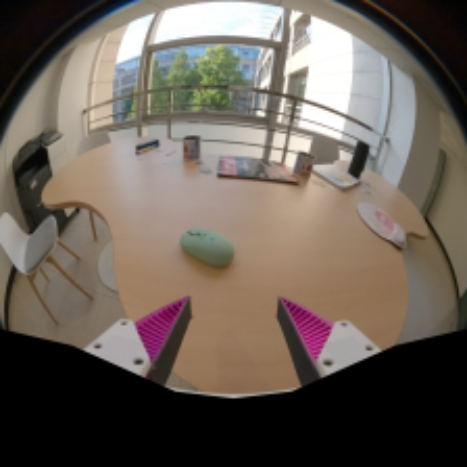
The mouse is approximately 2 inches in width.
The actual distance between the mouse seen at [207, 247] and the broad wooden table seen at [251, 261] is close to 3 inches.
